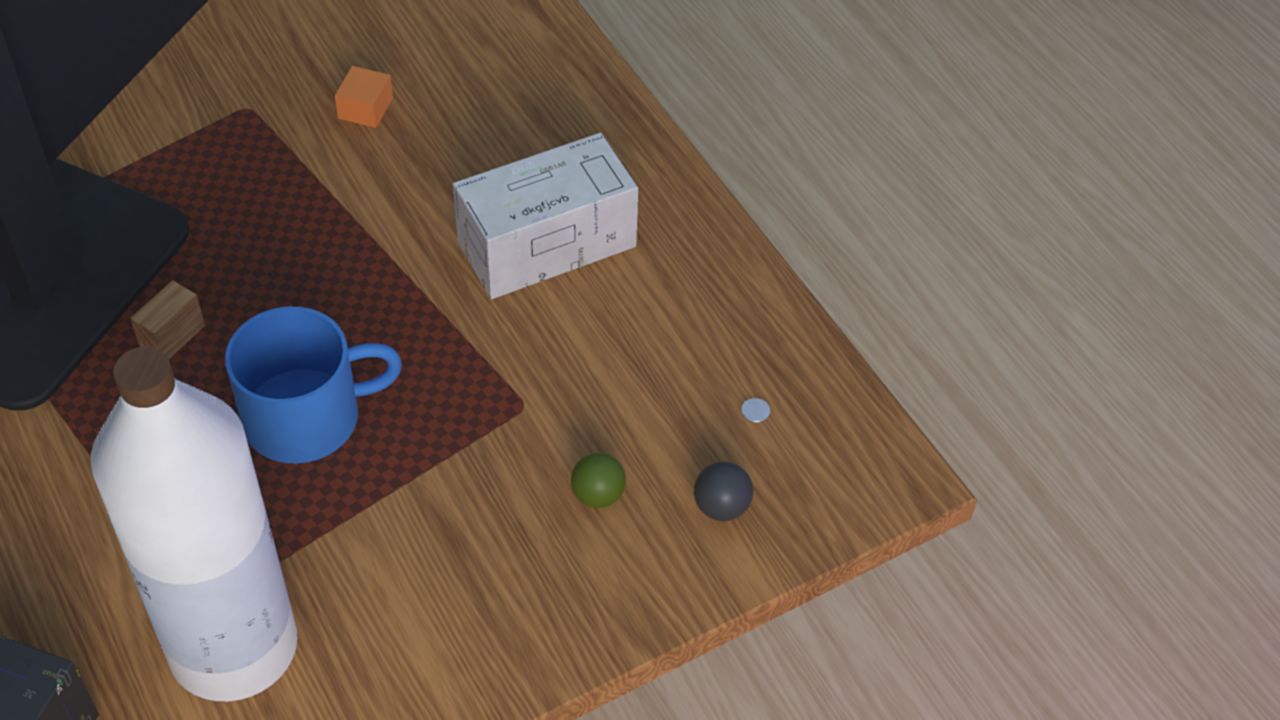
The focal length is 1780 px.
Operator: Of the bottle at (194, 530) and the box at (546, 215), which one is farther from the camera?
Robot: box
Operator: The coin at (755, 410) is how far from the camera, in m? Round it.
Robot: 1.3
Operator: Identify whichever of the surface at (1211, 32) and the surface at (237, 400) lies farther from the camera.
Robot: surface at (1211, 32)
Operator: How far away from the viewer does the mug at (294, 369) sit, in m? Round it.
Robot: 1.3
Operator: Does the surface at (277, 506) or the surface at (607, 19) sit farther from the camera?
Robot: surface at (607, 19)
